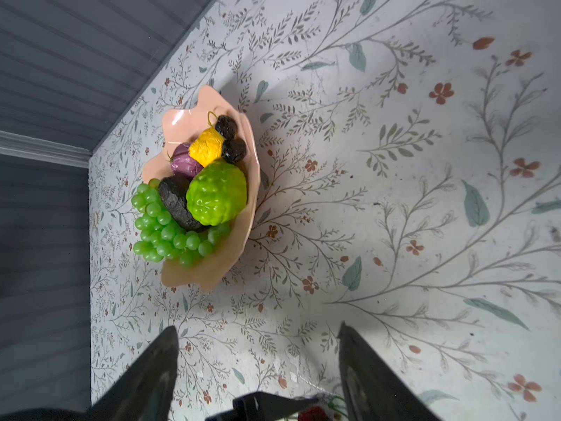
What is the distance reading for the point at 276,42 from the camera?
12.28 inches

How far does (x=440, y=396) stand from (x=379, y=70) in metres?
0.270

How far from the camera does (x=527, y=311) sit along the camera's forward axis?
0.584ft

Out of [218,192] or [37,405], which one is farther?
[37,405]

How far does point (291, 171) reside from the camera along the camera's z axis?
0.950 ft

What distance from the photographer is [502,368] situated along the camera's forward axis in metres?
0.183

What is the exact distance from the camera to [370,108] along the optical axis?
24.2cm

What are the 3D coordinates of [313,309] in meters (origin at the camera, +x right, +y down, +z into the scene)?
(0.034, 0.102, 0.265)

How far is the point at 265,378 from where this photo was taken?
0.295 meters

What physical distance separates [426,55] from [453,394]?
0.261 metres

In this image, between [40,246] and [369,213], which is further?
[40,246]

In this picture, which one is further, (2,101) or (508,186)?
(2,101)

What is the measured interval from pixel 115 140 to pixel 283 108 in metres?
0.560

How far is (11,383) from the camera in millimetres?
529

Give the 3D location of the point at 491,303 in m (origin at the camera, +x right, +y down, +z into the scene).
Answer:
(0.152, 0.063, 0.188)

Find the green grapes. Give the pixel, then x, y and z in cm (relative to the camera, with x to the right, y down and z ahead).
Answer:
(169, 234), at (-15.0, 2.9, 30.3)

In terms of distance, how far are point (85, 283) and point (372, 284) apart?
2.797 feet

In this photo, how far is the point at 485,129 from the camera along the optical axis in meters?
0.194

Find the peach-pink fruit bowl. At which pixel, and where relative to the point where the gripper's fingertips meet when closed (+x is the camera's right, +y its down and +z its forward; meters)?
(213, 269), offset (-0.078, 0.022, 0.202)
